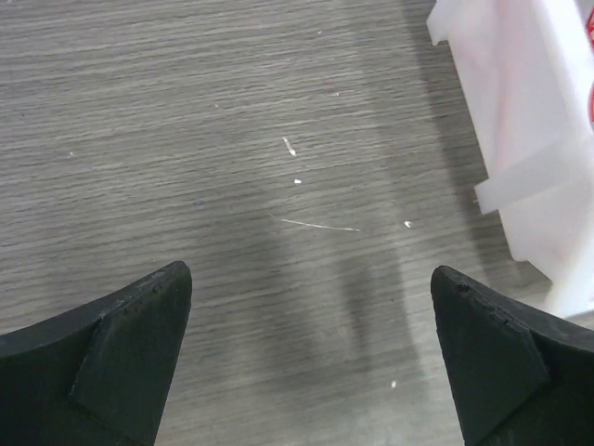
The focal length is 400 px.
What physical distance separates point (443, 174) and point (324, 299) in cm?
8.4

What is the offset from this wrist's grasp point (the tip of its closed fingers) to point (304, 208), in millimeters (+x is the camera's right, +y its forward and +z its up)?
(-1, 39, 25)

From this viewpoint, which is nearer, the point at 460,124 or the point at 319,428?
the point at 319,428

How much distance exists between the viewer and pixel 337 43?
204 mm

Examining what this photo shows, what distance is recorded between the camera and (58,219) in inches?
7.30

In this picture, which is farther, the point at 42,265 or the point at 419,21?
the point at 419,21

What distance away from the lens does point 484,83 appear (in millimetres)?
179

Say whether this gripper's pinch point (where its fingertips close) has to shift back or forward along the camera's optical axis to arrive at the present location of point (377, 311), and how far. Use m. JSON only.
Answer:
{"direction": "forward", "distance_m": 0.031}

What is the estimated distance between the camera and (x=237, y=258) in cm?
18.4

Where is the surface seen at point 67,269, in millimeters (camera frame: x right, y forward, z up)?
(-101, 182, -21)

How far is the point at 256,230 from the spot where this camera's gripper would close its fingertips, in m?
0.05

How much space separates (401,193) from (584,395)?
0.14 meters

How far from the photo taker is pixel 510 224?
0.18 m

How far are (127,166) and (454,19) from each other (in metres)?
0.17

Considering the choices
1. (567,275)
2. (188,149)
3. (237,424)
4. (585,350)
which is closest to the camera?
(585,350)

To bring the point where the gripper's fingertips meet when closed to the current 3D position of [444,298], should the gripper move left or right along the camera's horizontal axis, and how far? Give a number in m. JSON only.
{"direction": "right", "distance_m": 0.044}

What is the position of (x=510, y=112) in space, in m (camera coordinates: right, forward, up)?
(0.089, 0.162, 0.046)

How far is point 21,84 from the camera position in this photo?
7.74 inches

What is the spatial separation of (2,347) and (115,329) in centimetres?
2.2

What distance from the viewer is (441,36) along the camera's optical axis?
201mm

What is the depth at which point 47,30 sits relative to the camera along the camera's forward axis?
20.2cm

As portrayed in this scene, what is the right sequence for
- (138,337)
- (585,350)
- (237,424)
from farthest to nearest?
(237,424), (138,337), (585,350)

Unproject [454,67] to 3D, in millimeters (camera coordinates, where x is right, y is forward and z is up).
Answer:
(82, 204, 81)

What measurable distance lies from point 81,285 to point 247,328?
0.08 m

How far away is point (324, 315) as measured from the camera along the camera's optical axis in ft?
0.59

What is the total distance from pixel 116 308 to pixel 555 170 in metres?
0.14

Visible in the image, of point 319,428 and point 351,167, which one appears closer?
point 319,428
